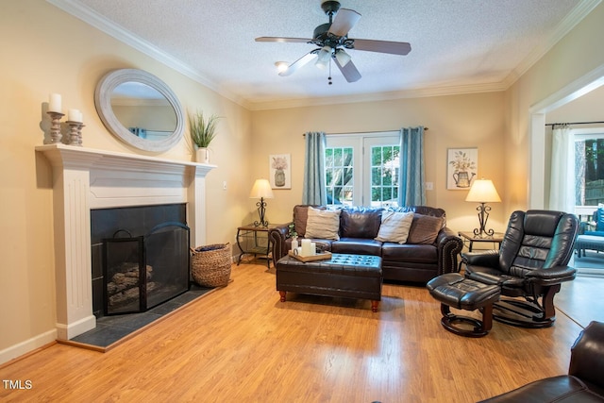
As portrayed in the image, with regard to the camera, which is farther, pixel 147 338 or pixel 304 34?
pixel 304 34

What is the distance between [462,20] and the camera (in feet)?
8.87

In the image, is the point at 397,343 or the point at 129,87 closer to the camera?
the point at 397,343

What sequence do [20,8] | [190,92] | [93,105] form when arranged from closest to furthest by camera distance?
[20,8], [93,105], [190,92]

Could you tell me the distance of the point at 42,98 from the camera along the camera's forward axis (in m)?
2.29

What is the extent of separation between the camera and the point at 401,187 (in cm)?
469

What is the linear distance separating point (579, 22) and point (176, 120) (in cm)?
414

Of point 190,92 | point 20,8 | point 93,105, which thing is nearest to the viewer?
point 20,8

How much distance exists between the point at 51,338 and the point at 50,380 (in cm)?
58

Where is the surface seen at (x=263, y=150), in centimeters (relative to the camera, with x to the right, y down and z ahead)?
(-71, -94, 547)

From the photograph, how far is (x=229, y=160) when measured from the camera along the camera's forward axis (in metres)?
4.82

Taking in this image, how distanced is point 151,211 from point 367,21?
9.52 ft

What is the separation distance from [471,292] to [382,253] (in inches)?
57.1

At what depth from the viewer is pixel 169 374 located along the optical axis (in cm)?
199

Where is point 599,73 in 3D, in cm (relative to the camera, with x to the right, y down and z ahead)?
(240, -104, 239)

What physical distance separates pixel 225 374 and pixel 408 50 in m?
2.81

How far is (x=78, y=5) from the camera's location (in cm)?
246

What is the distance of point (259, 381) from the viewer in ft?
6.27

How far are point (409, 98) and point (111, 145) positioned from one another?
4.13m

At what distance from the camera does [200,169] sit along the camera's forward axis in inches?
149

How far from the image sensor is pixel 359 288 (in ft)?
9.69

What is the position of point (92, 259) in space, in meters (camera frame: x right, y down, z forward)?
(-1.84, 0.51, 2.62)

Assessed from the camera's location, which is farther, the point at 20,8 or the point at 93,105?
the point at 93,105
